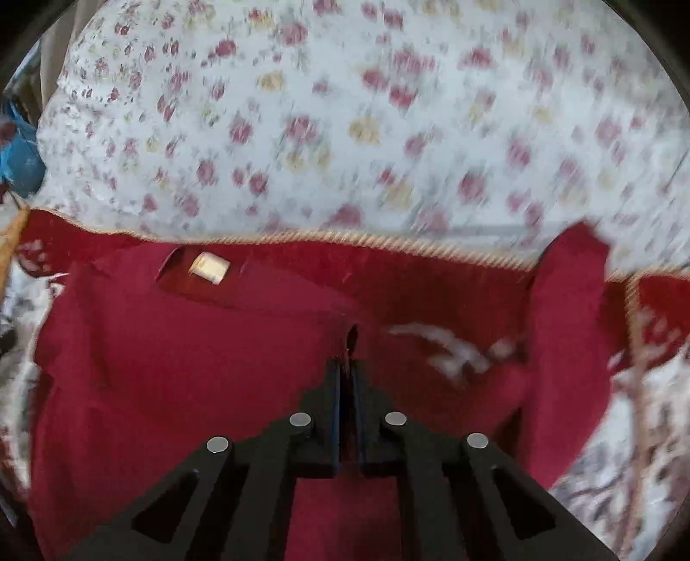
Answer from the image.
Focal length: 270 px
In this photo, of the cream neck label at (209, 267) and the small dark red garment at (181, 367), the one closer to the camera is the small dark red garment.
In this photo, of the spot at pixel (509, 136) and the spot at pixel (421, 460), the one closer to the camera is the spot at pixel (421, 460).
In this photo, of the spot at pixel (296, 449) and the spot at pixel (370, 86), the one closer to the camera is the spot at pixel (296, 449).
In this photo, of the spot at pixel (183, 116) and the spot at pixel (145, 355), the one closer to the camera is the spot at pixel (145, 355).
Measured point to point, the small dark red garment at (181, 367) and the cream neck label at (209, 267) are 0.104 metres apart.
